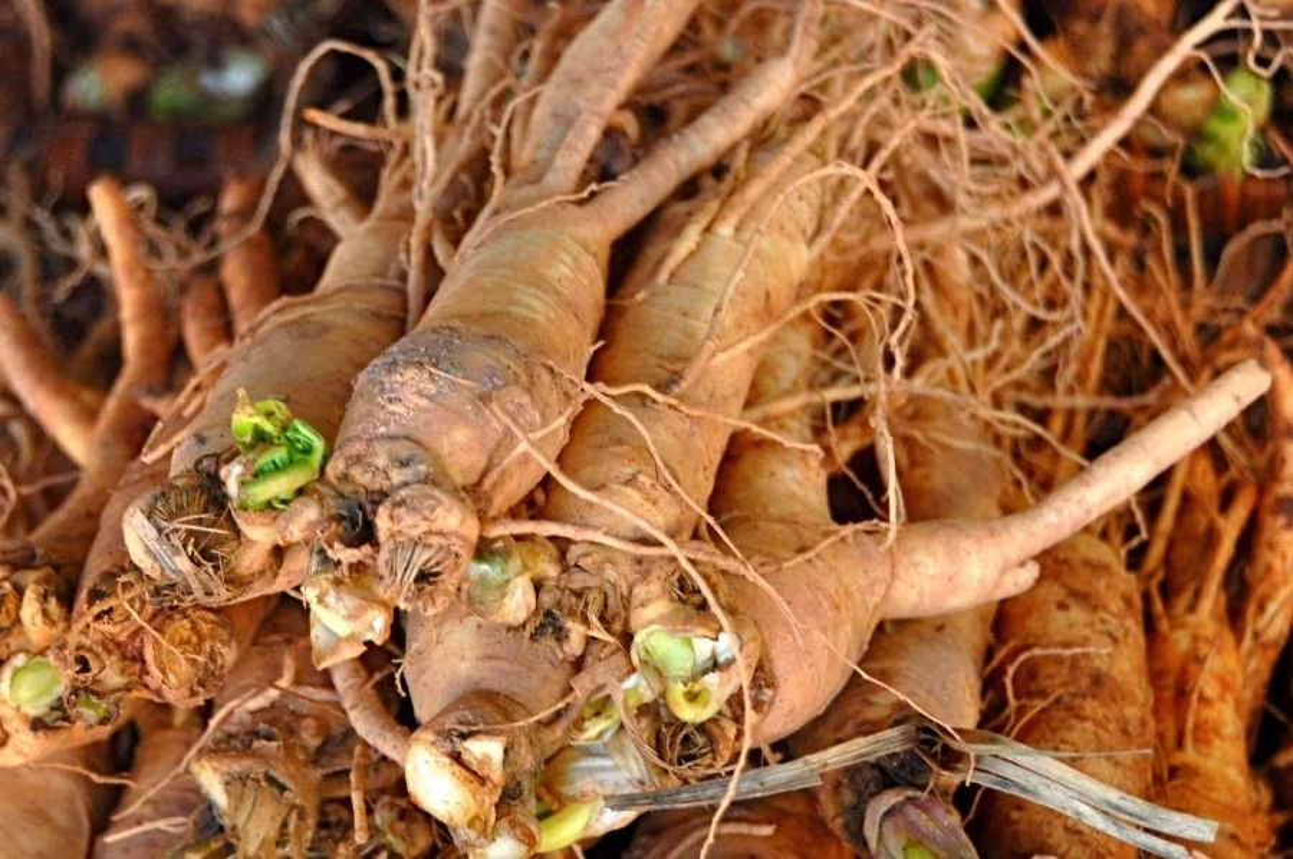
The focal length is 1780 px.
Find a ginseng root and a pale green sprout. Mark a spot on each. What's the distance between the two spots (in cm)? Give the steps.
Ginseng root: pixel (918, 548), depth: about 32.5 cm
Pale green sprout: pixel (273, 453), depth: about 26.4 cm
Offset in the image plane: about 10.6 cm
Depth offset = 32.5 - 26.4 = 6.1 cm
Straight-line distance = sqrt(offset in the image plane^2 + depth offset^2) = sqrt(10.6^2 + 6.1^2) = 12.2 cm
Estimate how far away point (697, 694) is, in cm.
27.5
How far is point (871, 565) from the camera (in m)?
0.317
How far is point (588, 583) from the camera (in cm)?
27.6
